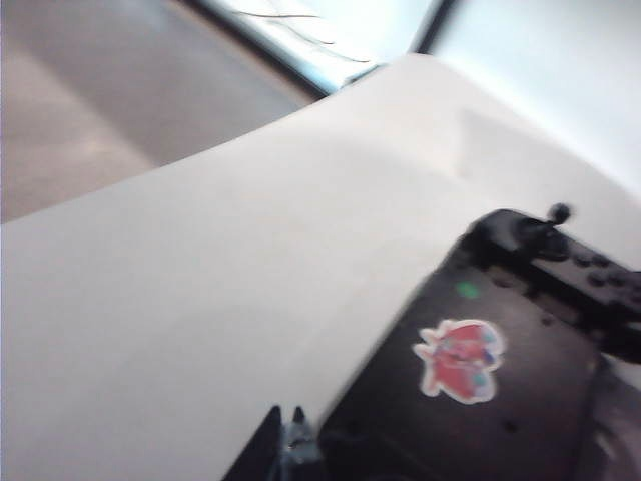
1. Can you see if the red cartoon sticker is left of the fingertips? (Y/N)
N
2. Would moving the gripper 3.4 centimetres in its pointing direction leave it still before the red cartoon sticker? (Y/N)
Y
